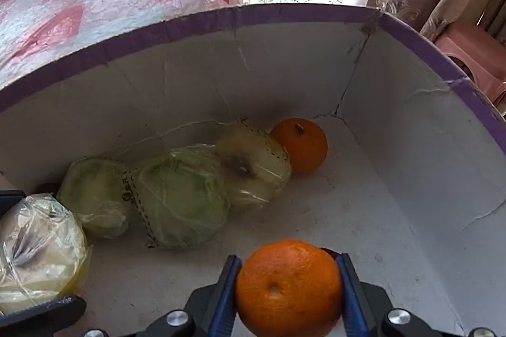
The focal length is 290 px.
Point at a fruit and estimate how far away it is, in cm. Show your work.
Position in the image: (255, 168)
Edge pixels: (241, 123), (266, 204)
Size in the image = sqrt((266 - 241)^2 + (204 - 123)^2) = 85 px
Real size ≈ 5.6 cm
Depth = focal length * real size / size in the image = 290 * 5.6 / 85 = 19.1 cm
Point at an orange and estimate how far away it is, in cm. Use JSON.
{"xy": [289, 289], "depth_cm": 9.2}
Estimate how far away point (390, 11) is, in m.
0.793
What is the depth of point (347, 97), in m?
0.242
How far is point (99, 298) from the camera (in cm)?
16.0
